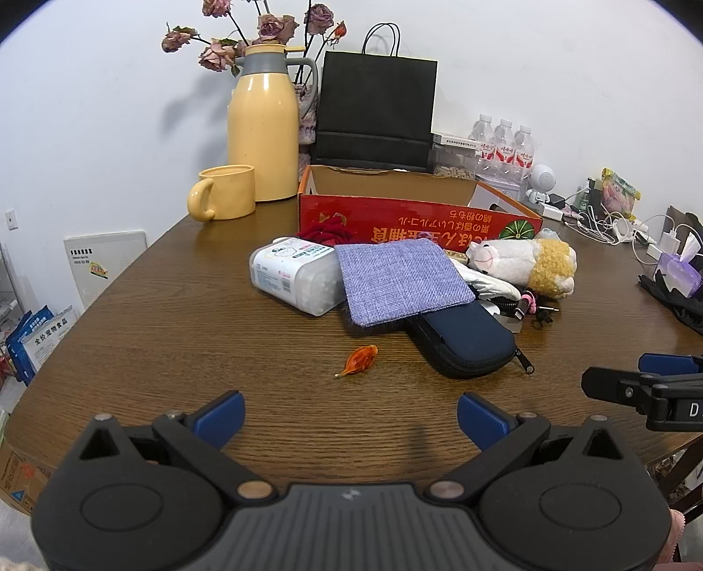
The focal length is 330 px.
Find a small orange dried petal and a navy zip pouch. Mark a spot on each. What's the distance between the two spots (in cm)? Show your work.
Small orange dried petal: pixel (360, 359), depth ≈ 22.7 cm
Navy zip pouch: pixel (462, 341), depth ≈ 22.5 cm
Difference in the image plane ≈ 7.5 cm
Depth difference = 22.7 − 22.5 = 0.2 cm
Total distance = √(difference in the image plane² + depth difference²) = √(7.5² + 0.2²) = 7.5 cm
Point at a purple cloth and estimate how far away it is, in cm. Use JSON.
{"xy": [391, 280], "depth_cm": 26.0}
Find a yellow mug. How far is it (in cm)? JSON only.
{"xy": [223, 195], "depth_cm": 45.8}
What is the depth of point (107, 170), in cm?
73.2
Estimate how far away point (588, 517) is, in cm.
4.1
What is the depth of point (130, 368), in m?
0.210
